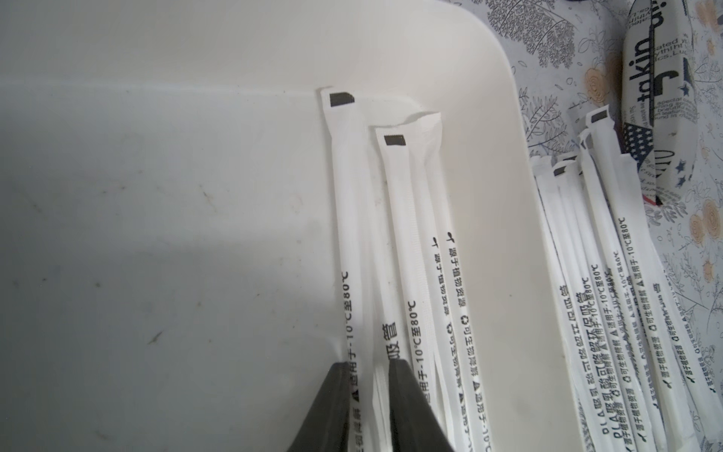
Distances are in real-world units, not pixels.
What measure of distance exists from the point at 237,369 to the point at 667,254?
12.90 inches

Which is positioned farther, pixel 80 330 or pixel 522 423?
pixel 522 423

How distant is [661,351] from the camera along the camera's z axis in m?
0.17

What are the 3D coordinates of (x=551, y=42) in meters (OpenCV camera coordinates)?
(0.132, -0.124, 0.181)

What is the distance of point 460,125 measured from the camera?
0.398ft

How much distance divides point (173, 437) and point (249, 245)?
0.191 ft

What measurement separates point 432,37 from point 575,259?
0.499ft

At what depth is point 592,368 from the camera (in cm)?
16.2

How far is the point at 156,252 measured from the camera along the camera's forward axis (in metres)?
0.08

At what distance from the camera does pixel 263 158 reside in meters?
0.10

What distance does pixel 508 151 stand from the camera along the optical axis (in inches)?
4.11

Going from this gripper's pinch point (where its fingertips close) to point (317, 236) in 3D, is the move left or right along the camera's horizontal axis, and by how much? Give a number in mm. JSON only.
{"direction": "left", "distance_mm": 19}

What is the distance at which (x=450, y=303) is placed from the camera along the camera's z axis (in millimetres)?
120

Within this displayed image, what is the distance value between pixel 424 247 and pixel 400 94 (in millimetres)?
67

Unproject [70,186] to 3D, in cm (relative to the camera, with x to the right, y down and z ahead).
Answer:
(-8.7, -1.1, 7.5)

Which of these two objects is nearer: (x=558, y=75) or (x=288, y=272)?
(x=288, y=272)

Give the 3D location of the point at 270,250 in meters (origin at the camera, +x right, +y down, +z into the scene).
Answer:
(-0.035, 0.008, 0.093)

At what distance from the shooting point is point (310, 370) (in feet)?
0.31

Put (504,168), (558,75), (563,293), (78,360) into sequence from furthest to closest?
(558,75)
(563,293)
(504,168)
(78,360)

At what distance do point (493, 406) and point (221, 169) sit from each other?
6.02 inches

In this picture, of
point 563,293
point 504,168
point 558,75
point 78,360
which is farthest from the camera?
point 558,75

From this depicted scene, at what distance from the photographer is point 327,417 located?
2.64 inches

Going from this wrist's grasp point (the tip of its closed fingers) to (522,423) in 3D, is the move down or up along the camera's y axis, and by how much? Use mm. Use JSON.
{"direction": "down", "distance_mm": 31}

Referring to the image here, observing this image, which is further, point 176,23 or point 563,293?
point 563,293

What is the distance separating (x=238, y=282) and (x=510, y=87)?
12.3cm

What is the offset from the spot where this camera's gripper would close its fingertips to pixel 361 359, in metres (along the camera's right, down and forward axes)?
(-0.002, -0.002, 0.004)

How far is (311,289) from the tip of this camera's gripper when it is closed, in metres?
0.04
